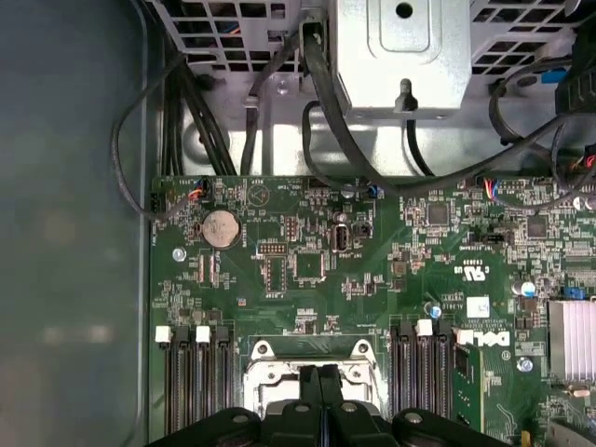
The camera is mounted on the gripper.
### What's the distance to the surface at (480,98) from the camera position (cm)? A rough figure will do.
I'd estimate 23 cm.

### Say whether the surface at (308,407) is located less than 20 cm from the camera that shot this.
Yes

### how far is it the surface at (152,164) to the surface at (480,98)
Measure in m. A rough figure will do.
Just about 0.21 m.

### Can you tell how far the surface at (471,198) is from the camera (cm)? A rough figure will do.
21 cm from the camera.

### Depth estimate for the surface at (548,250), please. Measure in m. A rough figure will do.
The camera is 0.21 m from the surface at (548,250).

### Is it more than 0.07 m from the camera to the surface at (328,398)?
Yes

